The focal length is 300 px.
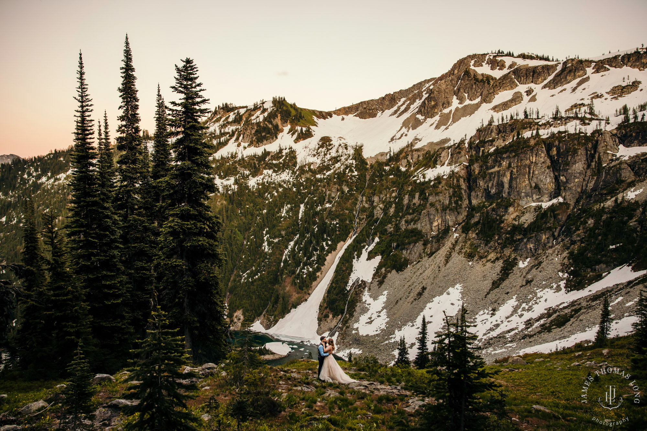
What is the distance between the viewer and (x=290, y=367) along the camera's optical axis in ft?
68.2

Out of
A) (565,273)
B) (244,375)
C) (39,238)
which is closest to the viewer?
(244,375)

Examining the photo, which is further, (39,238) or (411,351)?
(411,351)

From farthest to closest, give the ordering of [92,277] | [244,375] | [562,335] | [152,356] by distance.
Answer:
[562,335]
[92,277]
[244,375]
[152,356]

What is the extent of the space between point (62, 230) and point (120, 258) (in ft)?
17.5

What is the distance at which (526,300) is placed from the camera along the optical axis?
2719 inches

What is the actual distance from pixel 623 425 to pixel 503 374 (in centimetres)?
1858

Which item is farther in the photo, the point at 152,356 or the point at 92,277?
the point at 92,277

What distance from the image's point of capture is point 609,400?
14.2 m

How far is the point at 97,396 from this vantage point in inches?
496

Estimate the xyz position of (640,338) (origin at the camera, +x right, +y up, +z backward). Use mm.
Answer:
(19881, -7711, -19078)

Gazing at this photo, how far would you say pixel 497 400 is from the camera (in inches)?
338

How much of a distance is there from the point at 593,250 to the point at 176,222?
8786 centimetres

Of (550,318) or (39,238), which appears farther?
(550,318)

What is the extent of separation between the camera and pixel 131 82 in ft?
94.4

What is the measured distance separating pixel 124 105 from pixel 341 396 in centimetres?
3070

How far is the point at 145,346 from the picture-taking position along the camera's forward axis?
7.52 m

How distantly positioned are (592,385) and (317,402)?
15.8 metres

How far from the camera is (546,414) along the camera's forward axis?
40.6ft

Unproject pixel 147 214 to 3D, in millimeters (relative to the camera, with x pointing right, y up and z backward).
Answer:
(-15994, 103, -27531)

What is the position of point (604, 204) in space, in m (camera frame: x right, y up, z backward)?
(70.78, 2.81, -76.44)

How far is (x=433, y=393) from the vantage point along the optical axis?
859 cm

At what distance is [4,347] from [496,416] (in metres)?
26.9
